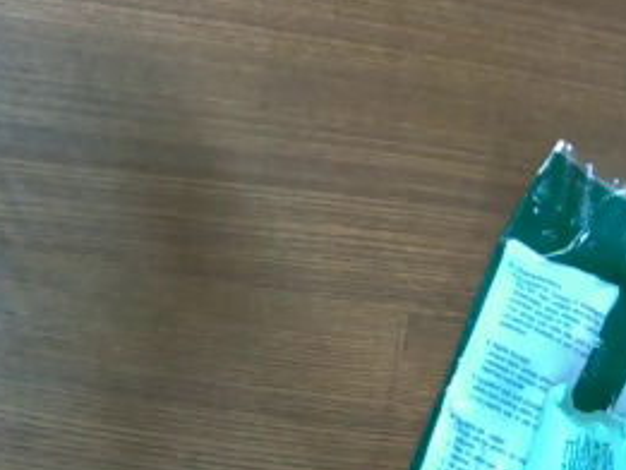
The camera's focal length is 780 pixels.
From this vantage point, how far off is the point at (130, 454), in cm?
~30 centimeters.
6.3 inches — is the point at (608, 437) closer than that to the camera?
No.
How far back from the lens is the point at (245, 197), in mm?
~324 millimeters.
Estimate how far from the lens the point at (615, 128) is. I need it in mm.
~350 millimeters.
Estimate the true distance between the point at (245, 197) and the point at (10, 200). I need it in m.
~0.09 meters.
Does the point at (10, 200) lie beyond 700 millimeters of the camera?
No.
